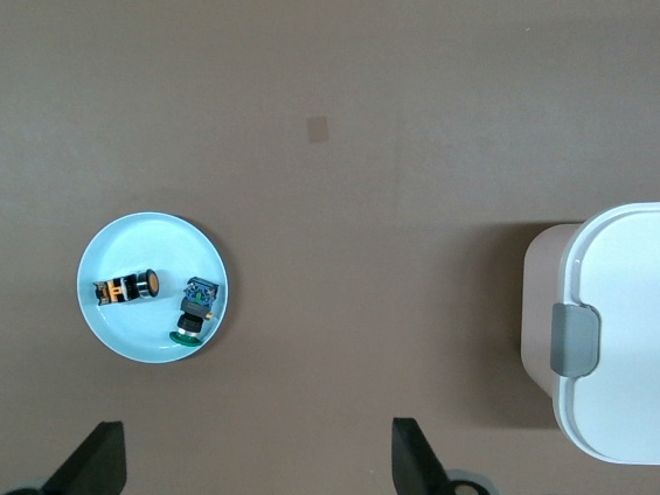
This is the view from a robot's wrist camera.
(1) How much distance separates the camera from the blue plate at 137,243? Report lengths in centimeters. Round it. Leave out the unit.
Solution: 56
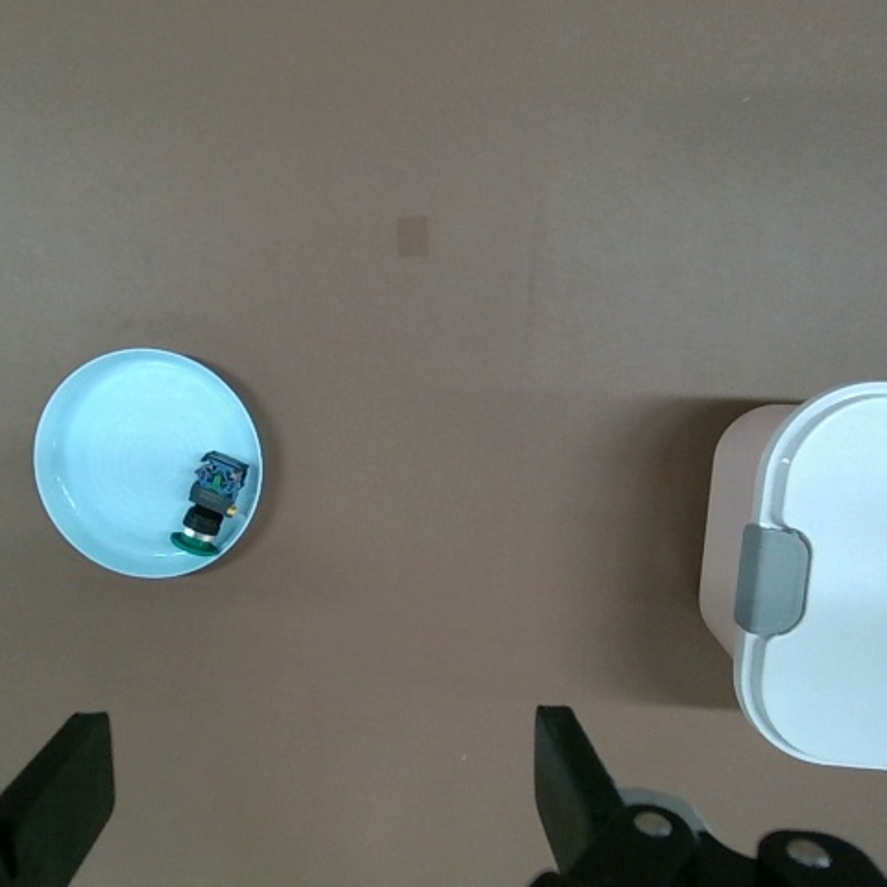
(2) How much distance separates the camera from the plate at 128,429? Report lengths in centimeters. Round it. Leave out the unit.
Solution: 58
